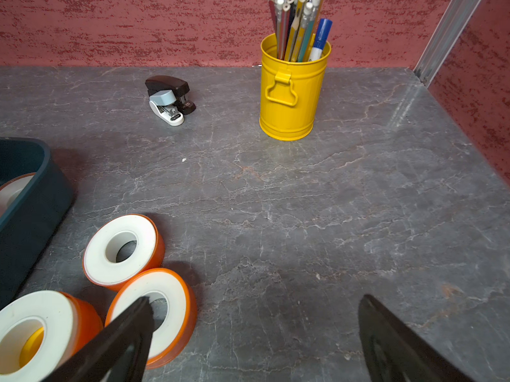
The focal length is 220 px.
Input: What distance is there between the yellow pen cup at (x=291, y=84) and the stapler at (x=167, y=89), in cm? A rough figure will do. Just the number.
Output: 22
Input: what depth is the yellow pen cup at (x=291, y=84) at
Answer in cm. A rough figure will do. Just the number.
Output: 27
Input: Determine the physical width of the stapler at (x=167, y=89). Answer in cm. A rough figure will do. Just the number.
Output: 7
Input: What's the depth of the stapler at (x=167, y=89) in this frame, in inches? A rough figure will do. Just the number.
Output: 14
